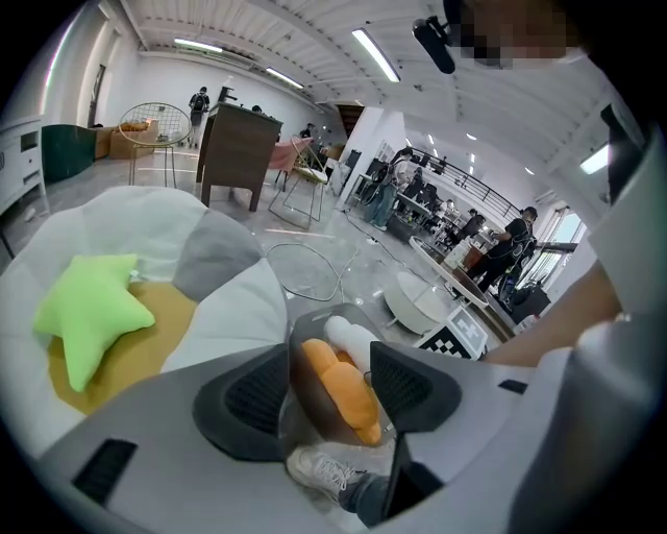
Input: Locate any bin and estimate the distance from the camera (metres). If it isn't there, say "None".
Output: x=314, y=324, 0.44 m
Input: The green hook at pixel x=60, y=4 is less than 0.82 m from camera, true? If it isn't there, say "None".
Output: None
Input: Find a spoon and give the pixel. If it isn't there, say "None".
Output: None
